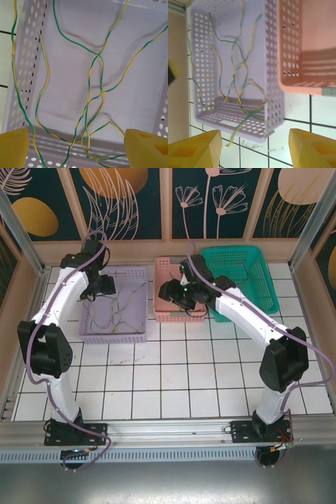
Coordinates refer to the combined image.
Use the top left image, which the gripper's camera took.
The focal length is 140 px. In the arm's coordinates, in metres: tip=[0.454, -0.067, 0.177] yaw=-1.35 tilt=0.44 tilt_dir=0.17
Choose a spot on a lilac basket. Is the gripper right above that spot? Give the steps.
Lilac basket: at (26, 45)
Spot straight below the gripper: (73, 101)
Error right in the picture: about -0.067 m
Error up in the picture: about 0.087 m
Picture right, in the arm's axes = (cos(yaw), sin(yaw)) = (cos(-1.35), sin(-1.35)) = (0.219, -0.976)
Picture up, in the arm's axes = (-sin(yaw), cos(yaw)) = (0.976, 0.219)
Move = error right * picture right + error up * picture up = -0.067 * (0.219, -0.976) + 0.087 * (0.976, 0.219) = (0.070, 0.084) m
Goal = tip + move = (0.454, -0.067) + (0.070, 0.084) = (0.524, 0.017) m
Distance to move = sqrt(0.070^2 + 0.084^2) = 0.109 m
Lined up (within 0.02 m)? 0.109 >= 0.02, so no
